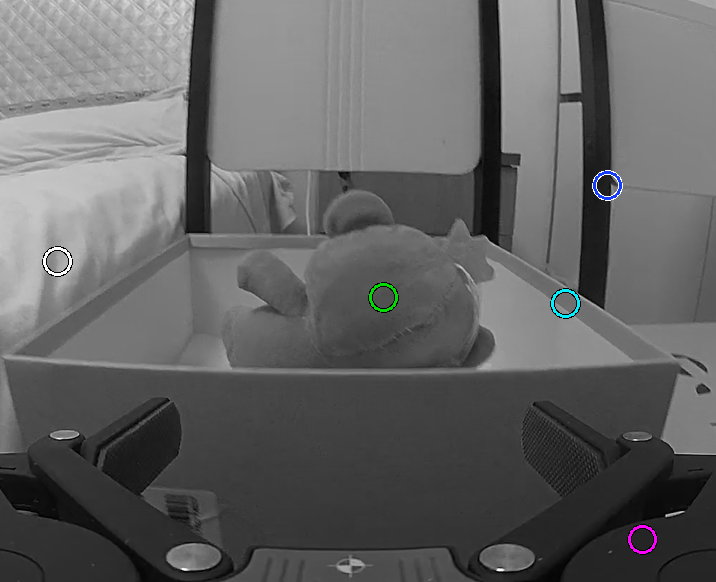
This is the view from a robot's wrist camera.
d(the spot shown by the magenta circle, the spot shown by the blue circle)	23 in
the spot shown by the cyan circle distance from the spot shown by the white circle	13 in
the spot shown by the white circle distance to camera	12 in
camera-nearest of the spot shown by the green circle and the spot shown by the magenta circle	the spot shown by the magenta circle
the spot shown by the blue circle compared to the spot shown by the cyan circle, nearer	the spot shown by the cyan circle
